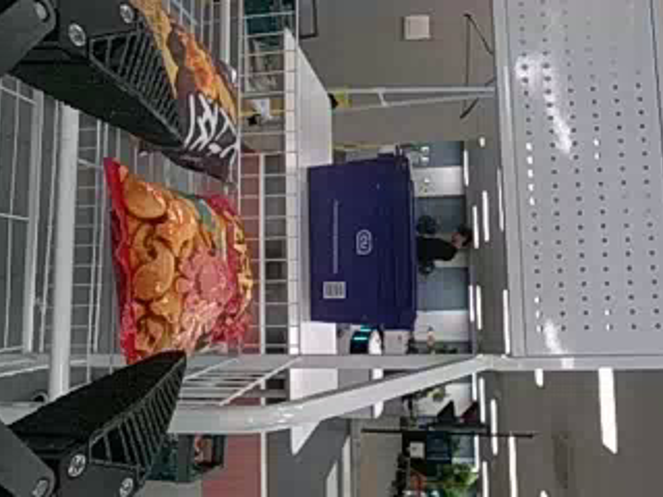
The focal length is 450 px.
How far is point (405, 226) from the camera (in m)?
1.354
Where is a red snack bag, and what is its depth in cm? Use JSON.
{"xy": [173, 266], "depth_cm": 33.0}
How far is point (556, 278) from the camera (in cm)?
51.1
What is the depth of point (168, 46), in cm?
35.5
